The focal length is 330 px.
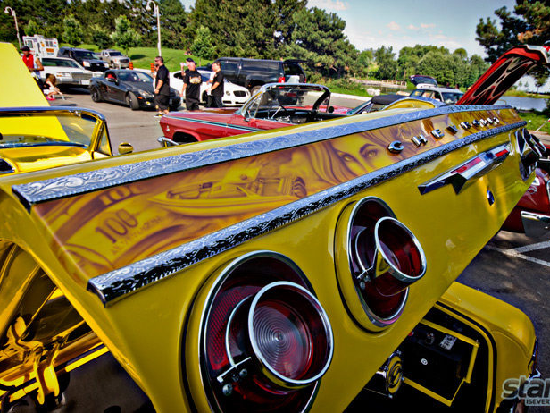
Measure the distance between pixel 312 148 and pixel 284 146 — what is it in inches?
5.0

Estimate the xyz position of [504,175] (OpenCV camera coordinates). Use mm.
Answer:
(1726, -231, 2382)

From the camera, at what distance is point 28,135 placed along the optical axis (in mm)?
3114

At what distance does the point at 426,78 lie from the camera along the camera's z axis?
795 inches

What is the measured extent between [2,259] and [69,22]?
57770 millimetres

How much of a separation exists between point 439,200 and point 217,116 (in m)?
3.78

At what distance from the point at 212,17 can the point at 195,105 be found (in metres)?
43.3

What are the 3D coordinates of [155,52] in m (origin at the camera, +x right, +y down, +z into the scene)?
(-14.69, -19.07, 41.16)

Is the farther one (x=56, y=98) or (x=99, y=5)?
(x=99, y=5)

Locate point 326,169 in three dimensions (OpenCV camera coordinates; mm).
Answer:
(186, -133, 1168)

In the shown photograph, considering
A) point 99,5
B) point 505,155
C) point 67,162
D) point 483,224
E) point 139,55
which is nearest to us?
point 483,224

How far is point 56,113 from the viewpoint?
9.42 ft

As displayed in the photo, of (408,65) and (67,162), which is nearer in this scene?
(67,162)

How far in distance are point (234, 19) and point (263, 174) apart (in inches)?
1944

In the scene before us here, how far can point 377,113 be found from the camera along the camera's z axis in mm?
2049

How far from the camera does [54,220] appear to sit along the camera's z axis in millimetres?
661

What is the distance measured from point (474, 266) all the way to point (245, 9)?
1887 inches

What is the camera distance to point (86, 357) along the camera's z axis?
155 centimetres

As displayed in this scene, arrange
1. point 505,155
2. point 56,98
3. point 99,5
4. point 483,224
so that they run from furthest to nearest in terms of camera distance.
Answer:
1. point 99,5
2. point 56,98
3. point 505,155
4. point 483,224

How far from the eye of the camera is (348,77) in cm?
5269

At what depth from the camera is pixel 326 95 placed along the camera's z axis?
491 cm

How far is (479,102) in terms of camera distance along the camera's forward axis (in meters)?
3.17

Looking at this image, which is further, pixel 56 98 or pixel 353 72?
pixel 353 72
